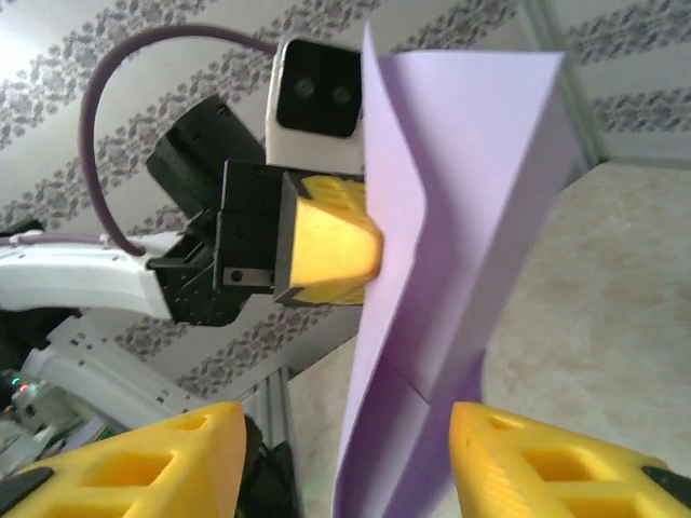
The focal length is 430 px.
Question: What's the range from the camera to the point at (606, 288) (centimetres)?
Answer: 52.3 centimetres

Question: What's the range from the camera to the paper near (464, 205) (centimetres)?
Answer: 11.5 centimetres

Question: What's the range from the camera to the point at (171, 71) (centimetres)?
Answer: 65.0 centimetres

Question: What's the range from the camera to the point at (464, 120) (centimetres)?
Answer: 11.3 centimetres

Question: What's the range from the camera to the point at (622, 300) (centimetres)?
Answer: 49.5 centimetres

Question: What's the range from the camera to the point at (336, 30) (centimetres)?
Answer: 68.2 centimetres

